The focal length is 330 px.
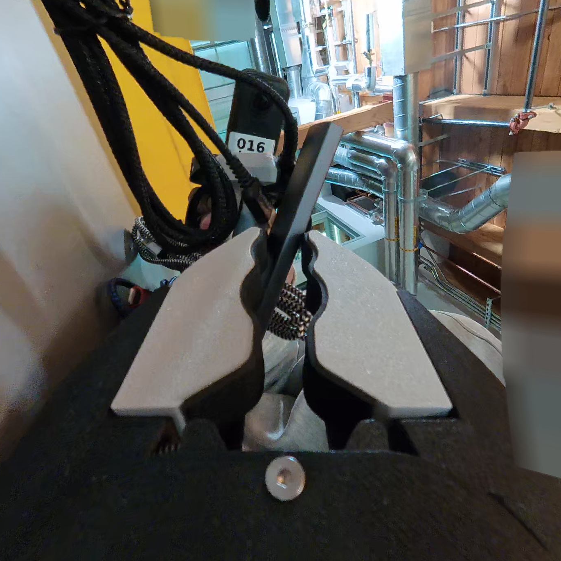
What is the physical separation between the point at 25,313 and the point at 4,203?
0.115ft

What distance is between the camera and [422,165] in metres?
3.410

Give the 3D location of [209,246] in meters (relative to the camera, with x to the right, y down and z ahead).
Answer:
(-0.032, -0.016, 0.148)

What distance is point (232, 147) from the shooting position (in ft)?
0.894

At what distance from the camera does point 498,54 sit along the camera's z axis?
2.469m

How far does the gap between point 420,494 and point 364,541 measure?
0.011 m

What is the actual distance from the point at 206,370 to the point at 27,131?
0.422 feet

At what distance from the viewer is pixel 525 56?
7.541ft

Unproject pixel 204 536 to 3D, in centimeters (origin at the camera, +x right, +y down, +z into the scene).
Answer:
(-1.0, 3.4, 4.8)

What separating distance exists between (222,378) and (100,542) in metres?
0.030

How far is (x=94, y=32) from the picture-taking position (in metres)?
0.096

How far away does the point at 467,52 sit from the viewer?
2434 millimetres

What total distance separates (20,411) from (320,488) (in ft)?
0.229

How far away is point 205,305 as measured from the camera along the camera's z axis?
0.089 m

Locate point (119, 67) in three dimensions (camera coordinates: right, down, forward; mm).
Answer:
(-164, -219, 324)

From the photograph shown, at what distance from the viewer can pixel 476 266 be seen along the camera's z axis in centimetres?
331.1

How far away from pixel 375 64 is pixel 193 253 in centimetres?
334.3

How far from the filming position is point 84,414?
0.218 feet
